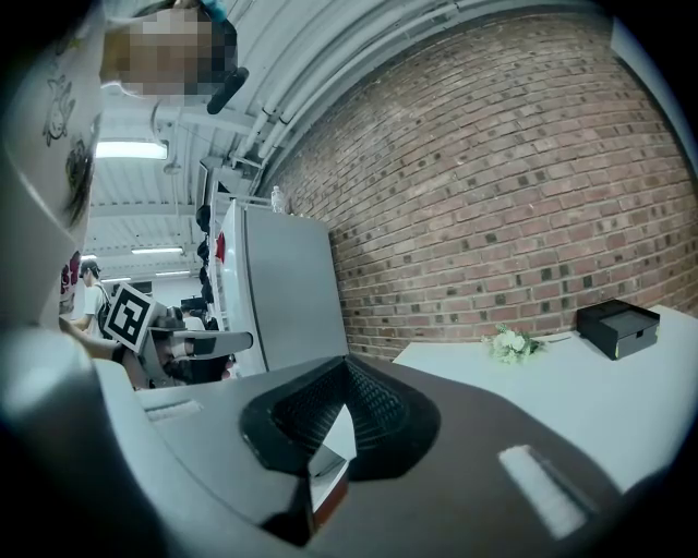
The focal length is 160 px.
Operator: Taking depth into account, what's the distance between the surface at x=445, y=396 and the surface at x=488, y=374? Reply in plain English.
Robot: roughly 52.2 cm
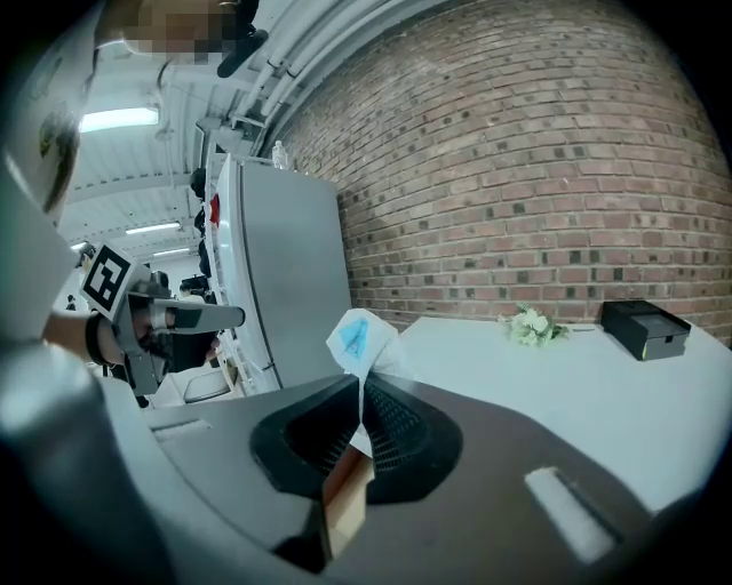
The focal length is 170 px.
Operator: Taking depth into account, what's the distance between the surface at x=289, y=181 and the surface at x=446, y=147? Reply in plain English.
Robot: roughly 67.2 cm
